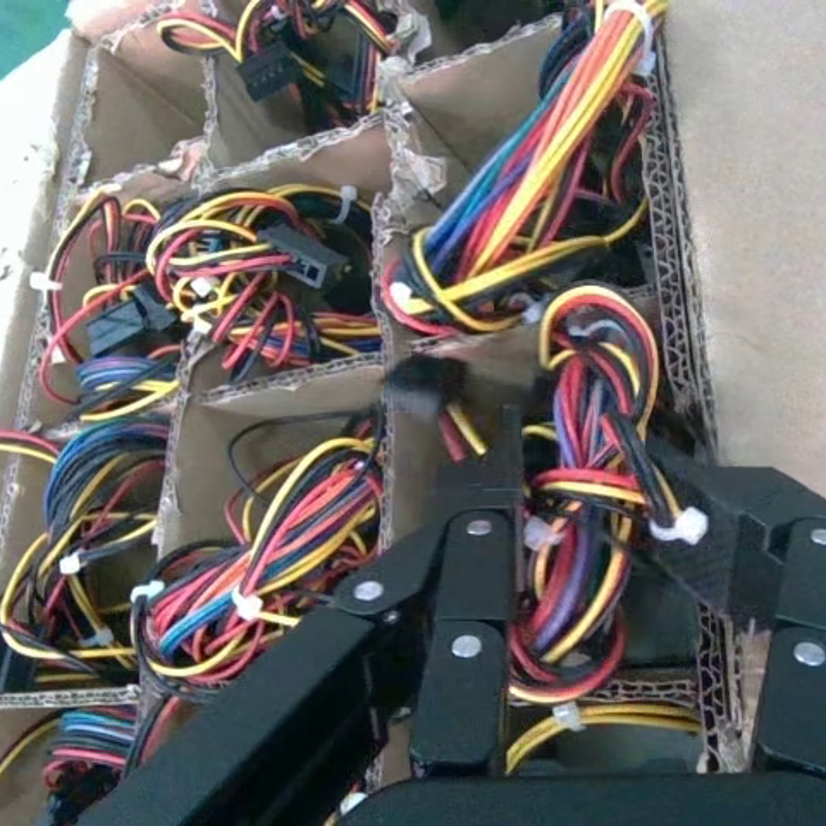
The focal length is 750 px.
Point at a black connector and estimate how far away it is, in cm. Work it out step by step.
Pixel: (272, 73)
Edges: (245, 84), (294, 56)
Apparent size = sqrt((294 - 245)^2 + (84 - 56)^2) = 56 px
Physical size: about 2.2 cm
Distance from the camera = focal length * physical size / apparent size = 750 * 2.2 / 56 = 29.5 cm
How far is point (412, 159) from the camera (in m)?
0.23
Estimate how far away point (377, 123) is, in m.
0.24
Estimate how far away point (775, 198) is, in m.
0.16
